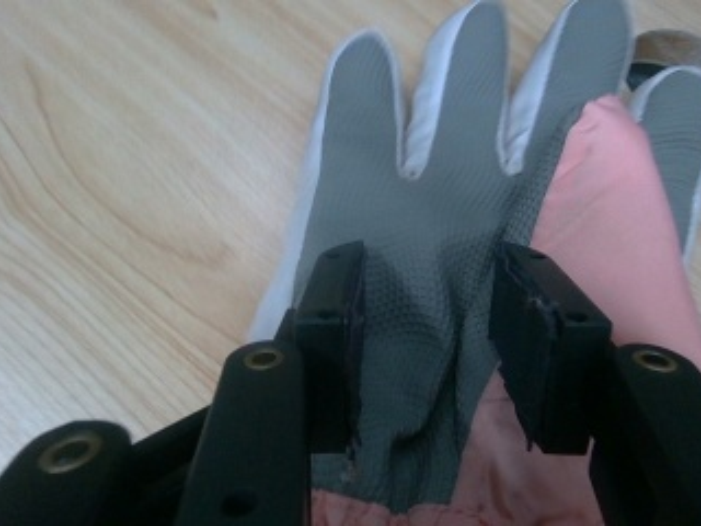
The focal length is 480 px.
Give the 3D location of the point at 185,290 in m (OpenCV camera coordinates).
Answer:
(-0.045, 0.007, 0.134)

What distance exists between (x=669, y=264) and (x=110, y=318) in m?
0.134

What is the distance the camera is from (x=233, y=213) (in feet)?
0.469

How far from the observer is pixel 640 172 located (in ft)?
0.317

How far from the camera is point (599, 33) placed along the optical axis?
13.3cm

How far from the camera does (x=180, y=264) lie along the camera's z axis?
0.448 ft

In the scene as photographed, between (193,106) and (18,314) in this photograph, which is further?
(193,106)

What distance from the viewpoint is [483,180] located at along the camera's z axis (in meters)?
0.107

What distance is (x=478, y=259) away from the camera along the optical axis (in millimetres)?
97

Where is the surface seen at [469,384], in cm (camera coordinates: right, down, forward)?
(2.2, 2.3, 8.8)

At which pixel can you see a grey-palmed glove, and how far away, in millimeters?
(467, 121), 126 millimeters

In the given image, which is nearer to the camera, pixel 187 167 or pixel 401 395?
pixel 401 395

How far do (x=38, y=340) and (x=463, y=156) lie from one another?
12.0cm

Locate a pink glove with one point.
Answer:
(623,198)

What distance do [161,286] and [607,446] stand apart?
0.114m

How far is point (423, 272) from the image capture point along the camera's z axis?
0.092 meters

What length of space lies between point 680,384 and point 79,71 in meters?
0.184

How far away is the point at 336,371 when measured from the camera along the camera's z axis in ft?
0.235

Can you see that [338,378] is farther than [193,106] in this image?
No
